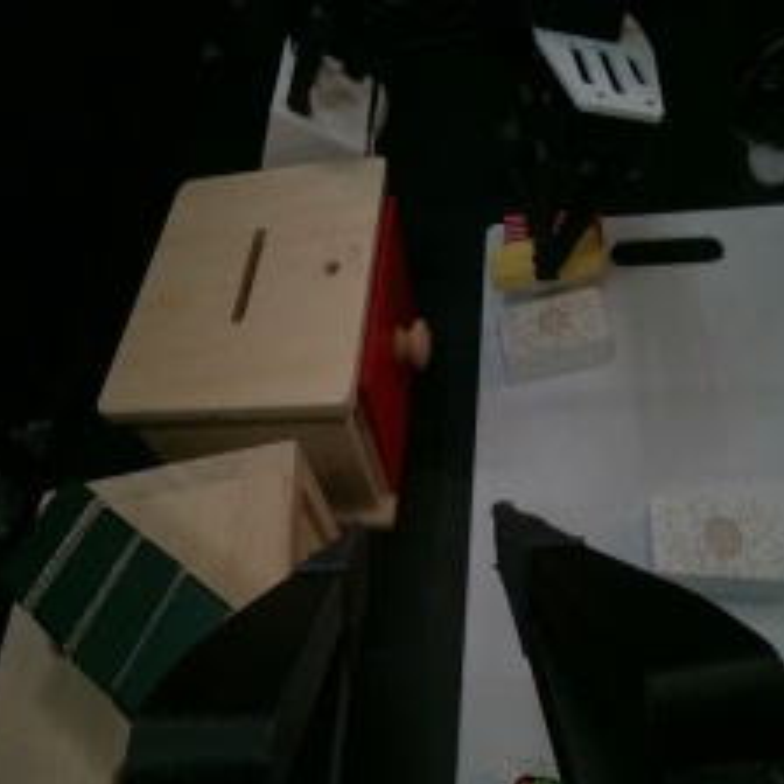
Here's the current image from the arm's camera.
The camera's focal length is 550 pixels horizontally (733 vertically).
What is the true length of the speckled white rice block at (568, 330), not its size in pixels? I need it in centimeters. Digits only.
7
